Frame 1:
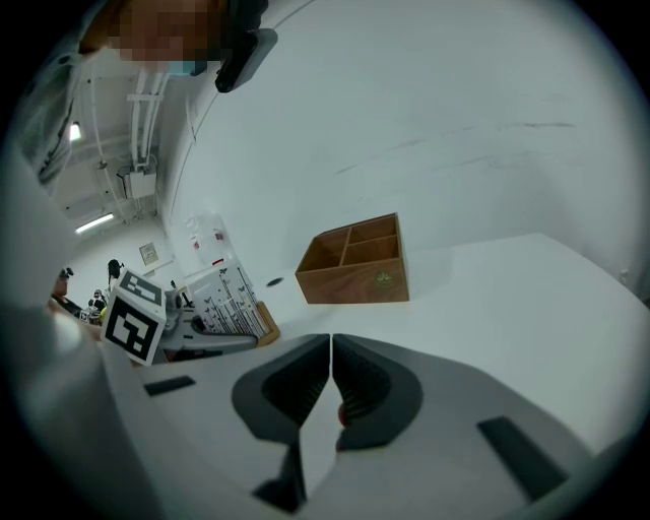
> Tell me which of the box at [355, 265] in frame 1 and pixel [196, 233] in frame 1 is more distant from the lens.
pixel [196, 233] in frame 1
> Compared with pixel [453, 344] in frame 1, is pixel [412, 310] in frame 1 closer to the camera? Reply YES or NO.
NO
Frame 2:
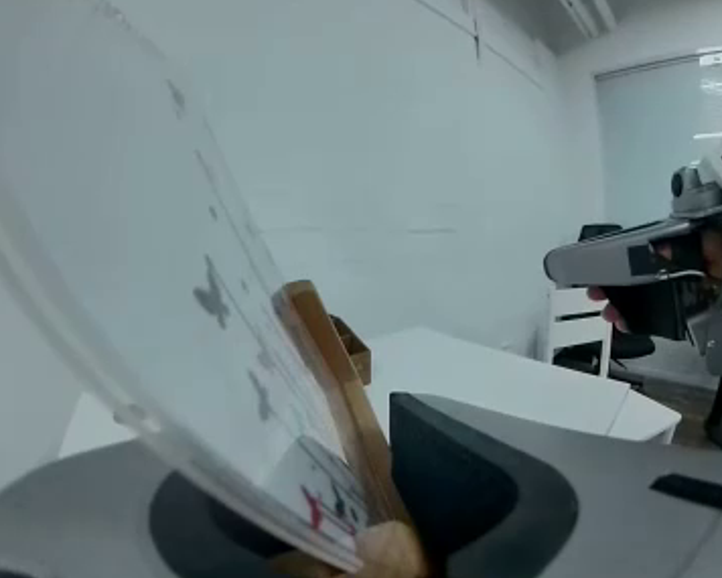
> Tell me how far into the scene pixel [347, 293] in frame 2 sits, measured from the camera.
104.1 centimetres
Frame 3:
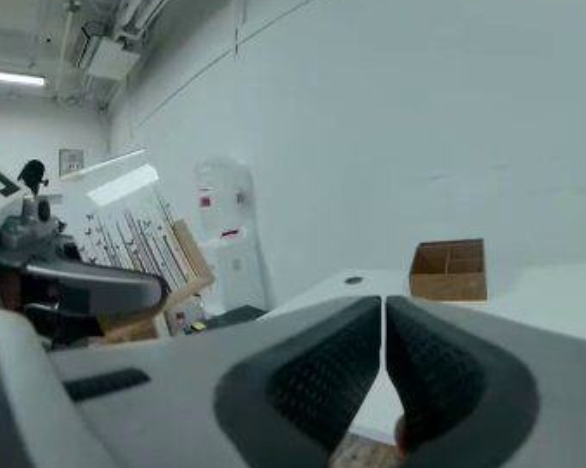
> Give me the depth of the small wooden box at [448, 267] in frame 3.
60.6 centimetres
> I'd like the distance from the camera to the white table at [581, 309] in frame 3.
33.3 centimetres
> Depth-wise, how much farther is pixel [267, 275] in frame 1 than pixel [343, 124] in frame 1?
61.5 centimetres
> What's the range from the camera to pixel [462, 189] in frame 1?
38.4 centimetres
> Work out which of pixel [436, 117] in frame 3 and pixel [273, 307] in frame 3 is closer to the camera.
pixel [436, 117] in frame 3
